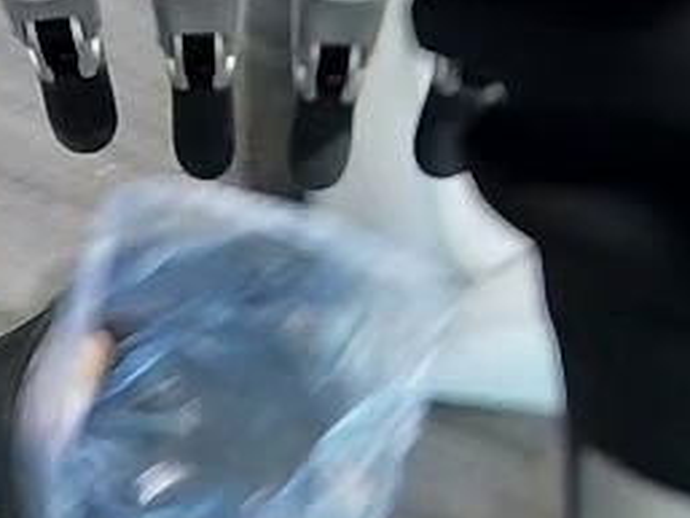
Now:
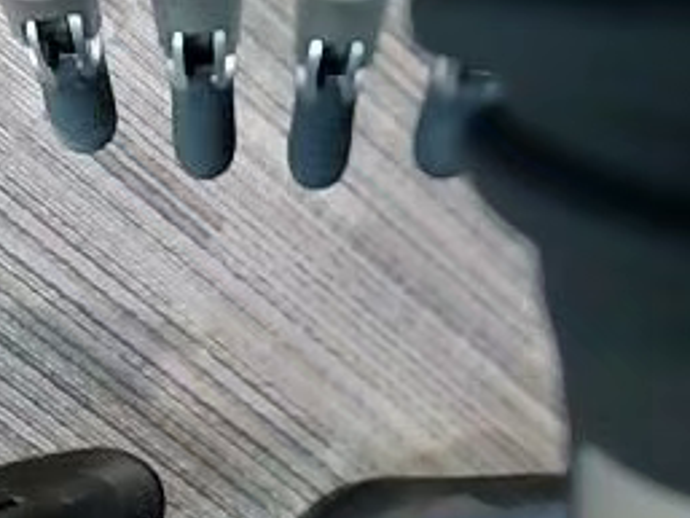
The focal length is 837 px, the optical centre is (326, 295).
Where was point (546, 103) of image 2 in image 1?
on the gripper
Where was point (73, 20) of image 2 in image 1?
on the gripper
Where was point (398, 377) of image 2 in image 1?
out of view
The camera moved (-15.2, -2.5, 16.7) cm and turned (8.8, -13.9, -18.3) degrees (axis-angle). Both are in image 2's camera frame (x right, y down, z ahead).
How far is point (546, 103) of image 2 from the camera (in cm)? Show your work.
Same point in image 1: it moves with the camera, so can't triangulate
Depth by eye ~ 5.8 cm
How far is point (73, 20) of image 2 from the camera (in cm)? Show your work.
Same point in image 1: it moves with the camera, so can't triangulate
Depth by eye ~ 15.0 cm
